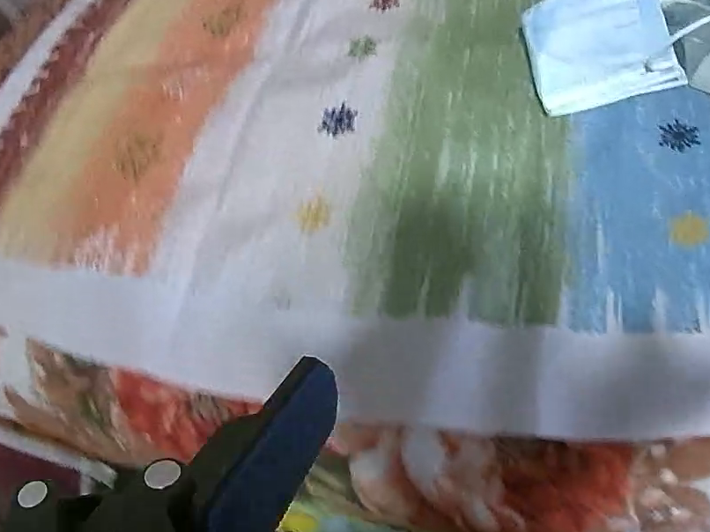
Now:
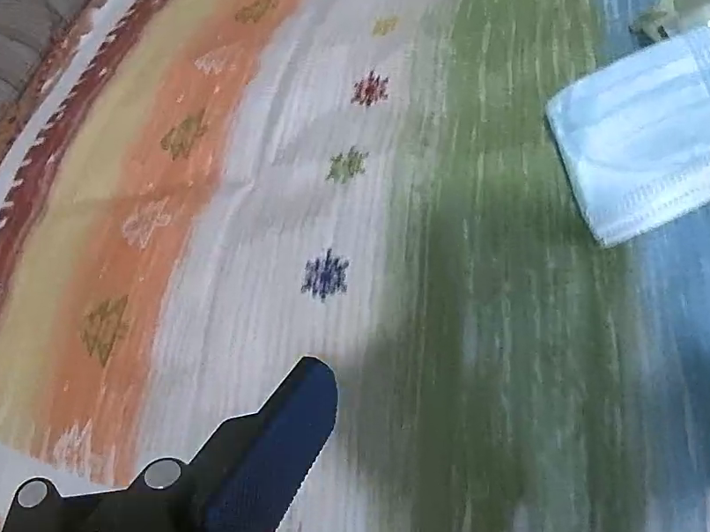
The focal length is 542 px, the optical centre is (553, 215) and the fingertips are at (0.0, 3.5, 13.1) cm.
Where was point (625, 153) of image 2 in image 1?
[574, 52]
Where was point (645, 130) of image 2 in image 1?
[590, 38]
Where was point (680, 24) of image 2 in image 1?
out of view
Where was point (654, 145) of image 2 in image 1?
[596, 49]
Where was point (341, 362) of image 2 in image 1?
[341, 181]
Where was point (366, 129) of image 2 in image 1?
[379, 24]
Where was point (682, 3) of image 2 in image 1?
out of view
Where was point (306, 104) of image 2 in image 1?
[331, 4]
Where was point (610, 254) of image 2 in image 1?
[555, 121]
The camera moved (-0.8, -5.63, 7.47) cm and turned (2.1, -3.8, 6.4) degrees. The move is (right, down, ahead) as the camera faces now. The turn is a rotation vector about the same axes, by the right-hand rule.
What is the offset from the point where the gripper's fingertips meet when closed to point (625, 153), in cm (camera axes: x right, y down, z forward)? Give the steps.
Same point in image 1: (574, 52)
Lens distortion: too large to triangulate
Estimated depth ≈ 21.8 cm
Right of the camera = (x - centre x) · depth / focal length = (625 - 553) · 21.8 / 542 = 2.9 cm
Down from the camera = (y - centre y) · depth / focal length = (153 - 215) · 21.8 / 542 = -2.5 cm
From the fingertips = (right, down, depth) - fingertips = (2.9, -2.5, 21.8) - (0.0, 3.5, 13.1) = (2.9, -6.0, 8.7) cm
Between the fingers? no
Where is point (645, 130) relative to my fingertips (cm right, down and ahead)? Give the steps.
Same point in image 1: (590, 38)
Lens distortion: too large to triangulate
Estimated depth ≈ 21.7 cm
Right of the camera = (x - centre x) · depth / focal length = (645 - 553) · 21.7 / 542 = 3.7 cm
Down from the camera = (y - centre y) · depth / focal length = (130 - 215) · 21.7 / 542 = -3.4 cm
From the fingertips = (right, down, depth) - fingertips = (3.7, -3.4, 21.7) - (0.0, 3.5, 13.1) = (3.7, -6.9, 8.6) cm
Between the fingers? no
